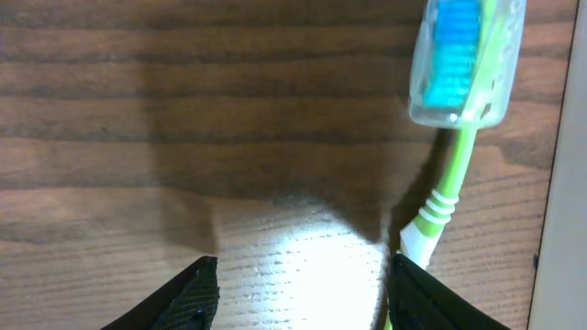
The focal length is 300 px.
Which one's further back, the point at 554,289 or the point at 433,57?
point at 554,289
How far is the point at 67,251 from me, looking through this camera? In centimeters, please.
10.3
Estimate how far from the lens the point at 115,220 is. In centimeters, please.
10.0
How much distance separates the camera from the point at 120,197? In centimeters, please.
9.8
Camera distance of the point at 294,63? In centimeters, please.
8.9
Distance, the point at 294,63 to the point at 130,278? In centimeters, please.
9.4
the depth at the point at 130,278? In centimeters, please.
10.6
In three-dimensional space, how far apart are the point at 120,197 and the point at 554,289? In centimeters, please.
15.6
